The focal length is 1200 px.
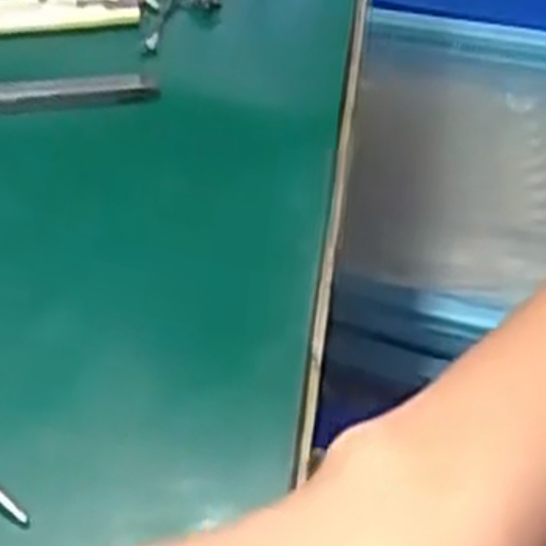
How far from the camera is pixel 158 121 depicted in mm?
456

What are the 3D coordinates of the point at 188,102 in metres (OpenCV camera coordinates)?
(-0.033, -0.066, 0.461)

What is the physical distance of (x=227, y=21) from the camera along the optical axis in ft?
1.658

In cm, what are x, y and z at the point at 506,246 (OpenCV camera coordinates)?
(14.6, -1.8, 77.8)

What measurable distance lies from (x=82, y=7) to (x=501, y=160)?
0.426 m

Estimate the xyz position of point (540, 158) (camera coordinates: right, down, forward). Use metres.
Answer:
(0.183, -0.080, 0.840)

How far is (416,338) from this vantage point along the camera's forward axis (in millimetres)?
814

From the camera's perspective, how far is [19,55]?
0.473 meters

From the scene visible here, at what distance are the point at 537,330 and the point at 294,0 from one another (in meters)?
0.236

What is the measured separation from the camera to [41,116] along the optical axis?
450 mm

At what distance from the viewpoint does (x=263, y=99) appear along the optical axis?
495mm

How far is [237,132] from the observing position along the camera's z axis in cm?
46.3

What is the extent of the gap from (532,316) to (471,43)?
624 mm

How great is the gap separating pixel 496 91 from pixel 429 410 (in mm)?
614

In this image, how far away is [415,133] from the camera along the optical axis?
2.776ft

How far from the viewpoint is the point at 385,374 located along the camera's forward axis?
83.7cm
